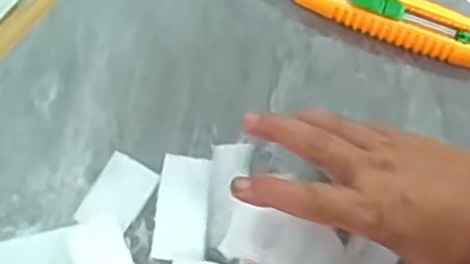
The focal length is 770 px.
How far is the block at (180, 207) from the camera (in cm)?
44.0
